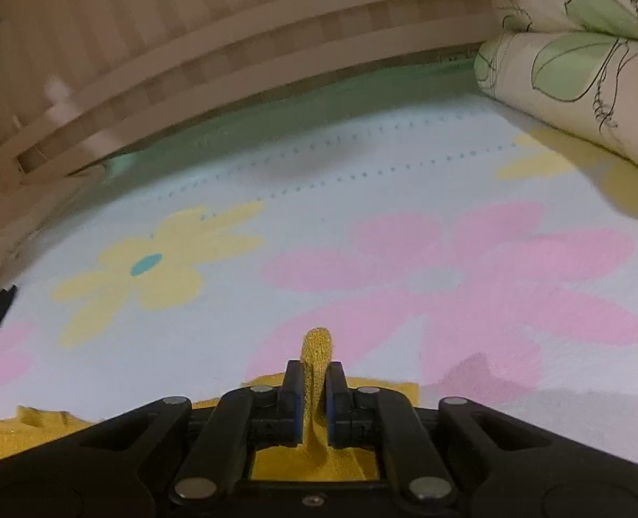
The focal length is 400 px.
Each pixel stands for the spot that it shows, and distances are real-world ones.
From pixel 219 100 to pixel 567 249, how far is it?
0.824 metres

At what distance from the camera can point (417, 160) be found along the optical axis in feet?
1.434

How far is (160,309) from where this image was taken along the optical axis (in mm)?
356

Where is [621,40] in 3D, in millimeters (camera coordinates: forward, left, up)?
(257, -286, 215)

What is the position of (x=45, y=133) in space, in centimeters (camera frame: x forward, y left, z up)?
(88.9, 75.9, 36.4)

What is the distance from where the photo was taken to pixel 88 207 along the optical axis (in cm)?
75.2

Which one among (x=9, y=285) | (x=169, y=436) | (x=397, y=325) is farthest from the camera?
(x=9, y=285)

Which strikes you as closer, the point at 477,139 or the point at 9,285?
the point at 477,139

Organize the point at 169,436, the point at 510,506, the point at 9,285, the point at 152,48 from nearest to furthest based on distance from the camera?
the point at 510,506
the point at 169,436
the point at 9,285
the point at 152,48

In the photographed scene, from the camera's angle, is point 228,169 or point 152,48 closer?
point 228,169

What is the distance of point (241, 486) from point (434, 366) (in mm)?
173

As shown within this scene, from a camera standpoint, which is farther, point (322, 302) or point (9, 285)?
point (9, 285)

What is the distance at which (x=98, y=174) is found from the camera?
926 millimetres

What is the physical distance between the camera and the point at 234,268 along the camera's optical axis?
370 millimetres

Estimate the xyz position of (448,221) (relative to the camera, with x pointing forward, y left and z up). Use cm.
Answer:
(32.2, -10.8, 3.2)

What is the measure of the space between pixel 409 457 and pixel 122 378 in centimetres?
29.3

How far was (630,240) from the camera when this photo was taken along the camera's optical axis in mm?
230

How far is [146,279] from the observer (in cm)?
41.5

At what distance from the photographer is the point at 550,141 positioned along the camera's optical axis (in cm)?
38.4

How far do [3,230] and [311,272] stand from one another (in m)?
0.783

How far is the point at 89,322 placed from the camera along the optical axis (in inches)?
15.06

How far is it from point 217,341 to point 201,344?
0.048ft

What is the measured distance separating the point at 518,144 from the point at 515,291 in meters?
0.243
